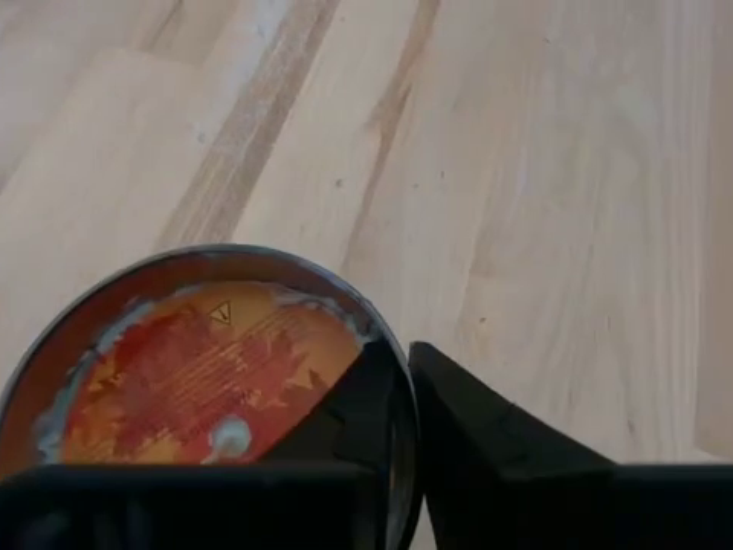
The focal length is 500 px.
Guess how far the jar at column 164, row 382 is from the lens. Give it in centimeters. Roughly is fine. 11 centimeters
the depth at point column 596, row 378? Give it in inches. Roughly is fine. 7 inches
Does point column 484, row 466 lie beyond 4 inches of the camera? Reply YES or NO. NO
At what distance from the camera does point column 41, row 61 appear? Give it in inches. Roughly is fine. 8 inches
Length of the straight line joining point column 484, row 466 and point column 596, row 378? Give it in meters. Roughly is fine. 0.15 meters
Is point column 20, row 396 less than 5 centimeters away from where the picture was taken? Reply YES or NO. NO
